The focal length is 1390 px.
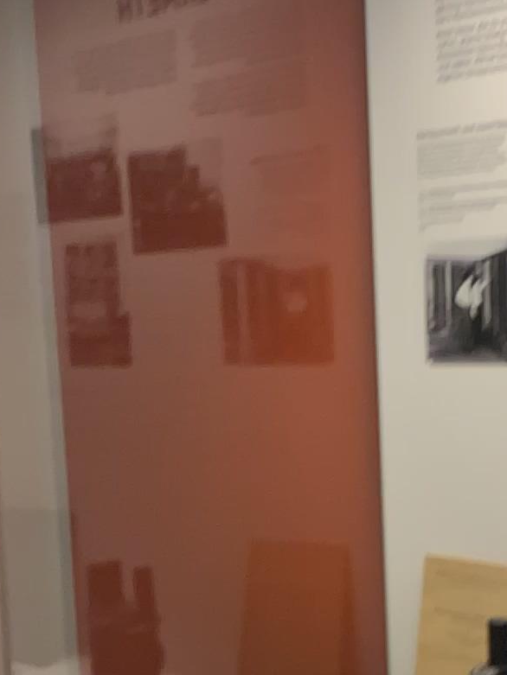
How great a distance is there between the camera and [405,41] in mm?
1669

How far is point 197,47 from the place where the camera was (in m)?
1.94

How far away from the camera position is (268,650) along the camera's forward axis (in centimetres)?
191

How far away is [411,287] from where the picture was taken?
5.39 feet

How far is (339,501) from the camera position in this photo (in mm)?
1808

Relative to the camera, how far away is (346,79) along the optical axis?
1758mm

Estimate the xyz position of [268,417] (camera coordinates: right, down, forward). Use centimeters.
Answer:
(2, 11, 189)

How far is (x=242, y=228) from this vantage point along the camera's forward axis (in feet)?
6.22

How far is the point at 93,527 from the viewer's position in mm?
2143

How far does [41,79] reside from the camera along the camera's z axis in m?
2.15
